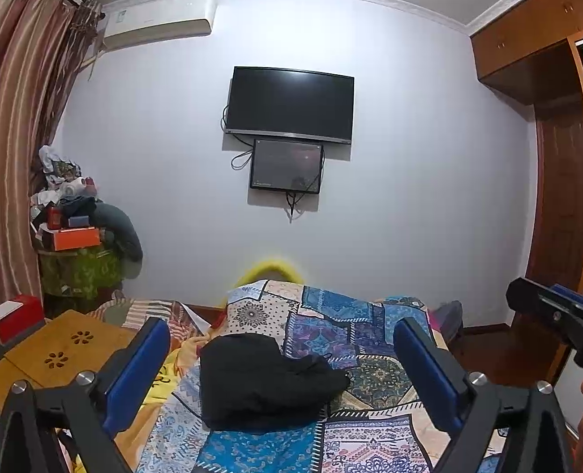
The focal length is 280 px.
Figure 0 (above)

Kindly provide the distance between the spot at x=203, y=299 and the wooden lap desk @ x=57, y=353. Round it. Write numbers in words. one hundred eighteen centimetres
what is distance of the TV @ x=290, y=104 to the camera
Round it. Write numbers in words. one hundred forty-six centimetres
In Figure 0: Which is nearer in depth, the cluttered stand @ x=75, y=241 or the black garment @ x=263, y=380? the black garment
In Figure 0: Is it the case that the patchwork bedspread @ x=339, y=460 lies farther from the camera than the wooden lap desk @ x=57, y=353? no
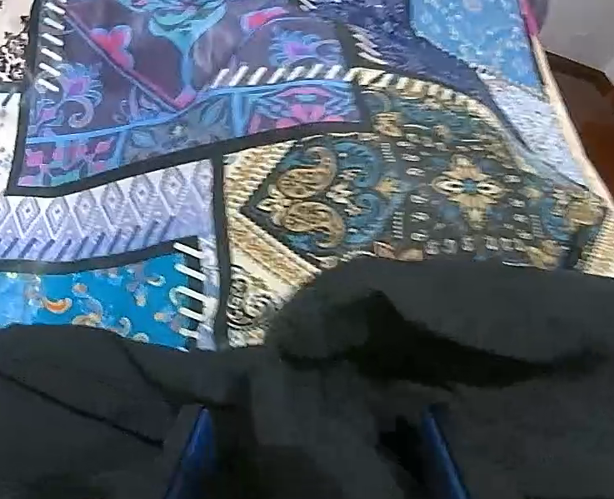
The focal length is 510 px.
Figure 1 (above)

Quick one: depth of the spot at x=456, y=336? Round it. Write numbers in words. twelve centimetres
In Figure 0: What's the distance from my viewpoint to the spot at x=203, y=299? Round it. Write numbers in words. one hundred sixty-eight centimetres
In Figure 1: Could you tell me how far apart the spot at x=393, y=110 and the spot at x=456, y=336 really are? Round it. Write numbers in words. sixteen centimetres
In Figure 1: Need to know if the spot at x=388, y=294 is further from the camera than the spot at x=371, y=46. no
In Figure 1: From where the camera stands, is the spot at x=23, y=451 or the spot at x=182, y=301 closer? the spot at x=23, y=451
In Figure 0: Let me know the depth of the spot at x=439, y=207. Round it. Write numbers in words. one hundred sixty-six centimetres
